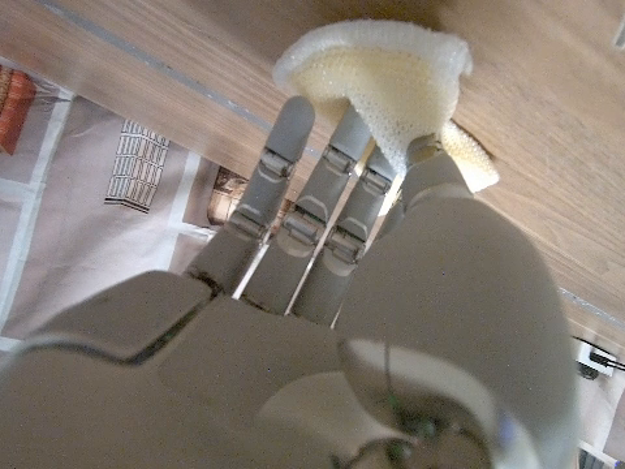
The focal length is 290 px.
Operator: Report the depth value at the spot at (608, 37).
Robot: 7.0 centimetres
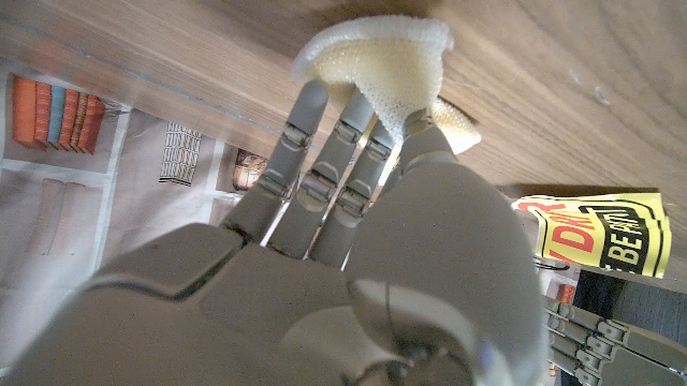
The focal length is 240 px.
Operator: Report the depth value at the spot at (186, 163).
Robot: 50.8 centimetres
